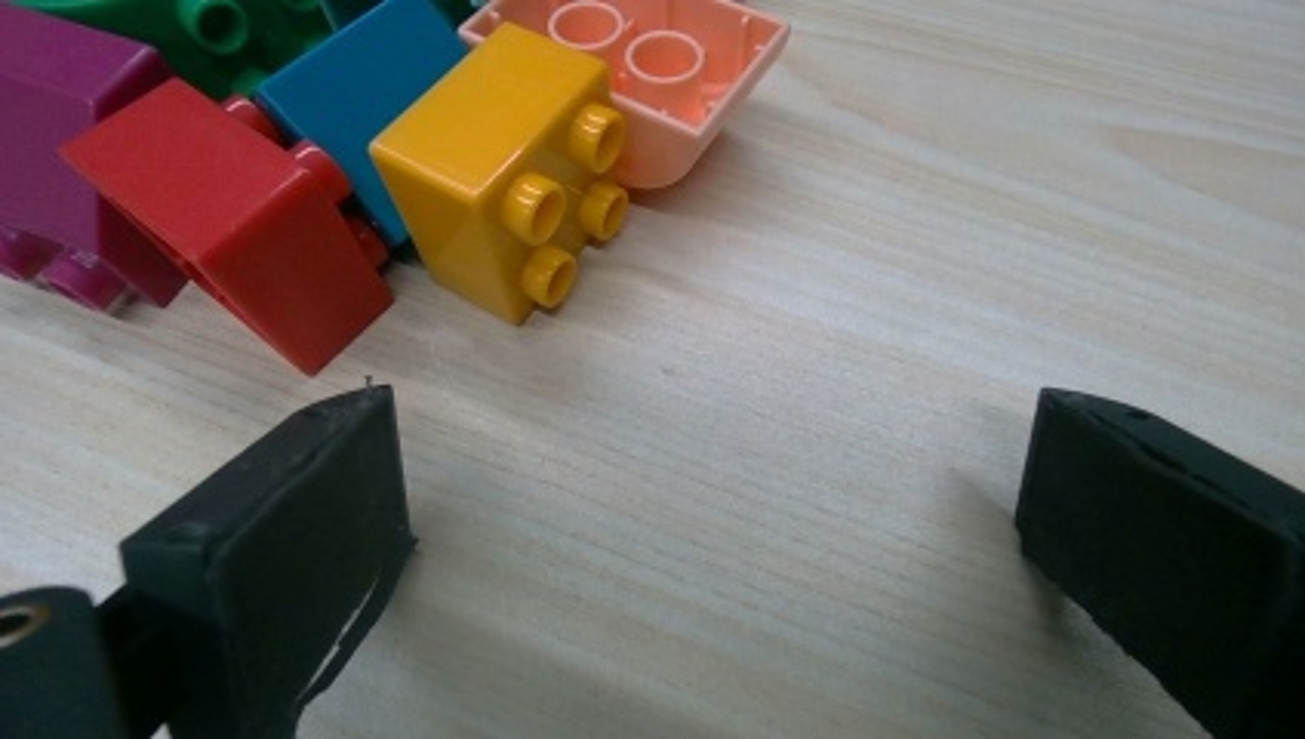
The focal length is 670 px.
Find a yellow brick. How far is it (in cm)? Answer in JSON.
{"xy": [503, 170], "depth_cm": 8.8}
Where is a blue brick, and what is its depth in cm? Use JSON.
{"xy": [361, 84], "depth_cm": 10.2}
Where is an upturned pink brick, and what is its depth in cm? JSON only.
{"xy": [647, 72], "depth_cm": 11.6}
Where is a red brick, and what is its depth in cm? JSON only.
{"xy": [232, 217], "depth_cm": 8.5}
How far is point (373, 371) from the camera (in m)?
0.11
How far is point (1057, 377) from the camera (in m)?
0.11
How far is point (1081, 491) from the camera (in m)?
0.07
